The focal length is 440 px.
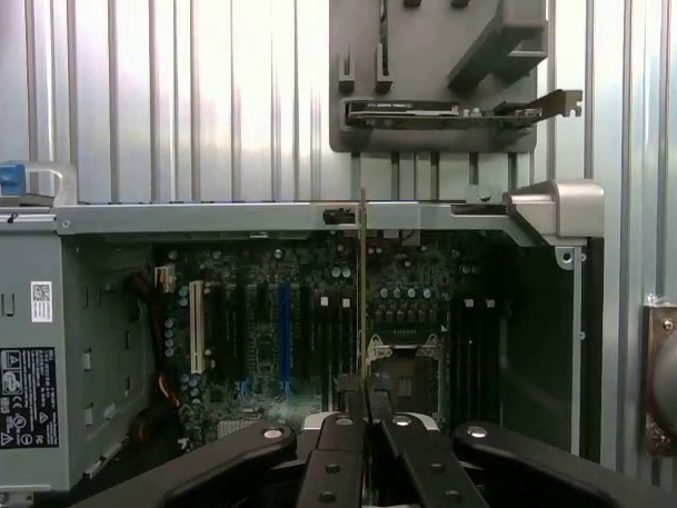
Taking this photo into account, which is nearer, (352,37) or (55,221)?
(55,221)

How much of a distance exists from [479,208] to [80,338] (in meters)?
0.280

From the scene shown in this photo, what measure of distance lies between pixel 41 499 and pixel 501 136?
1.531 feet

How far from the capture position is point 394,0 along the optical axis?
425 mm

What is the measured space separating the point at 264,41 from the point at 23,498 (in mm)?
416

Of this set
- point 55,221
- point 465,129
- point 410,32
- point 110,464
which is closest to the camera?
point 55,221

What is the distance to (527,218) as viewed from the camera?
27.6 cm

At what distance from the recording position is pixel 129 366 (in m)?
0.364

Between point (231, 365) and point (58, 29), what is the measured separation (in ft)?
1.216

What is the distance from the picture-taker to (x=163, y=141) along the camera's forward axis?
0.432 meters

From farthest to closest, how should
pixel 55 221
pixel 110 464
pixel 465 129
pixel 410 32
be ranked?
pixel 410 32 > pixel 465 129 > pixel 110 464 > pixel 55 221

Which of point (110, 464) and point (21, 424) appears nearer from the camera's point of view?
point (21, 424)

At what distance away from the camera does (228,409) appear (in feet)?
1.389

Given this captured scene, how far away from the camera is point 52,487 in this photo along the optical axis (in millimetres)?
276

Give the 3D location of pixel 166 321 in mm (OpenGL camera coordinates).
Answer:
(-163, -64, -413)

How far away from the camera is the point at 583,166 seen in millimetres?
443

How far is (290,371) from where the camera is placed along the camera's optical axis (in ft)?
1.383

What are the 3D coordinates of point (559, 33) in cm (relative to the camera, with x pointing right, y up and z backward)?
(22.5, 22.4, -43.8)

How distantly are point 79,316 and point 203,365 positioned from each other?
147 millimetres

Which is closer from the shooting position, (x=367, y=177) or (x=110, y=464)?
(x=110, y=464)

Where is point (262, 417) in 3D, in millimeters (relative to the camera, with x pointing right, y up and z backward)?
(-73, -159, -424)

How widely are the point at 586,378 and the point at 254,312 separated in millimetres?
280

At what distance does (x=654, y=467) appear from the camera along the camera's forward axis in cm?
45.9
